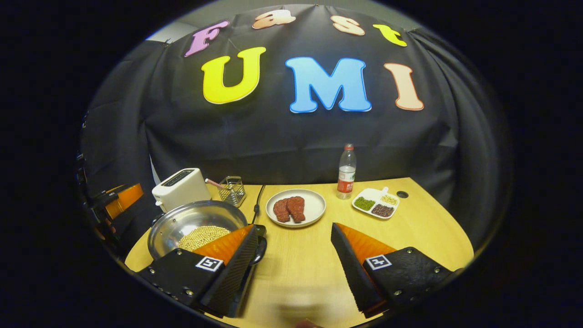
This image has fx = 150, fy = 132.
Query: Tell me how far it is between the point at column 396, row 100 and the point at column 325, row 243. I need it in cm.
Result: 70.4 centimeters
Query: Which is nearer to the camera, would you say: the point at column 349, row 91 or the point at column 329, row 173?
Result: the point at column 349, row 91
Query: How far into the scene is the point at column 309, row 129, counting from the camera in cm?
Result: 58.6 centimeters
